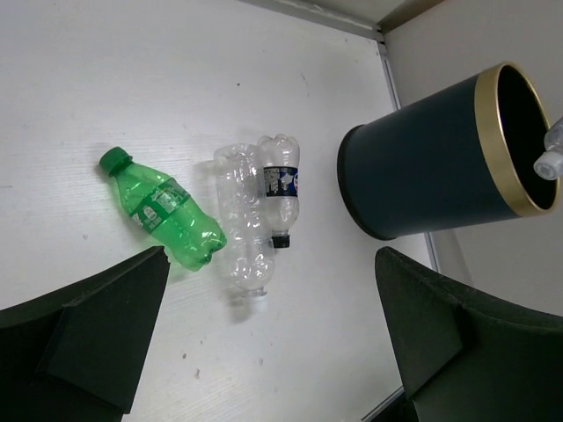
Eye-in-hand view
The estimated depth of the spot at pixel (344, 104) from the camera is 66.4 centimeters.
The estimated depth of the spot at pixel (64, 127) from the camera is 36.3 centimeters.
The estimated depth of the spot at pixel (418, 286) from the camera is 10.2 centimeters.
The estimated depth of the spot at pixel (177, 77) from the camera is 45.4 centimeters.
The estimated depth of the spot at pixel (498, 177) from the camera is 42.7 centimeters.
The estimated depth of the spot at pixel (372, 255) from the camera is 63.7 centimeters.
